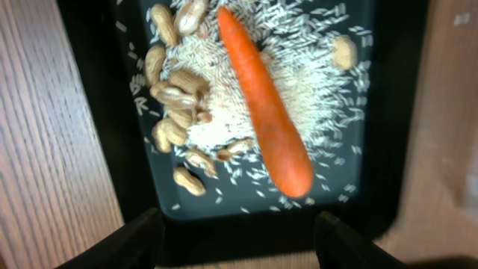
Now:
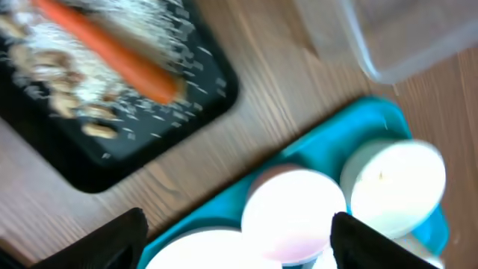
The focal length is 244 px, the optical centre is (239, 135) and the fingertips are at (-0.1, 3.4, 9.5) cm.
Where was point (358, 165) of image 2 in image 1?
out of view
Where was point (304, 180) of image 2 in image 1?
out of view
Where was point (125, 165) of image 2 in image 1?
[192, 227]
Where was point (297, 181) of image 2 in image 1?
out of view
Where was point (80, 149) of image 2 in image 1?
[152, 189]
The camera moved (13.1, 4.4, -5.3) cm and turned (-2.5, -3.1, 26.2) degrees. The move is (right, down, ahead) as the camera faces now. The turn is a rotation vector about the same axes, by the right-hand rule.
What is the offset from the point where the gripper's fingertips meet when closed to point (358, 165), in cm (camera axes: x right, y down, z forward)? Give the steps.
Same point in image 1: out of view, so can't triangulate
Depth by eye ~ 28.1 cm
Right of the camera = (x - centre x) * depth / focal length = (358 - 239) * 28.1 / 244 = 13.7 cm
Down from the camera = (y - centre y) * depth / focal length = (165 - 135) * 28.1 / 244 = 3.5 cm
From the fingertips = (right, down, depth) - fingertips = (13.7, 3.5, 28.1) - (-0.1, 3.4, 9.5) = (13.8, 0.1, 18.6) cm
Between the fingers? no
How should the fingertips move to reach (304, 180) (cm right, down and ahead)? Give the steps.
Same point in image 1: out of view, so can't triangulate
Depth by eye ~ 25.7 cm
Right of the camera = (x - centre x) * depth / focal length = (304 - 239) * 25.7 / 244 = 6.8 cm
Down from the camera = (y - centre y) * depth / focal length = (180 - 135) * 25.7 / 244 = 4.7 cm
From the fingertips = (right, down, depth) - fingertips = (6.8, 4.7, 25.7) - (-0.1, 3.4, 9.5) = (6.9, 1.3, 16.2) cm
Between the fingers? no
